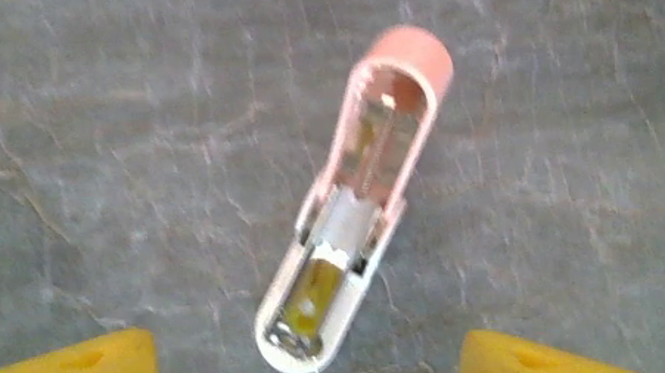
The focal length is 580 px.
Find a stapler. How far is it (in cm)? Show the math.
Location: (348, 220)
Endpoints: (311, 185), (399, 219)
Size in pixels = √((399 − 311)² + (219 − 185)²) = 94 px
Real size ≈ 2.8 cm
Distance from the camera = focal length × real size / size in pixels = 580 × 2.8 / 94 = 17.3 cm
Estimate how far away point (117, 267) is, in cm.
20.4
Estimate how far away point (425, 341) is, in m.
0.185
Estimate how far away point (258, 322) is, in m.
0.186
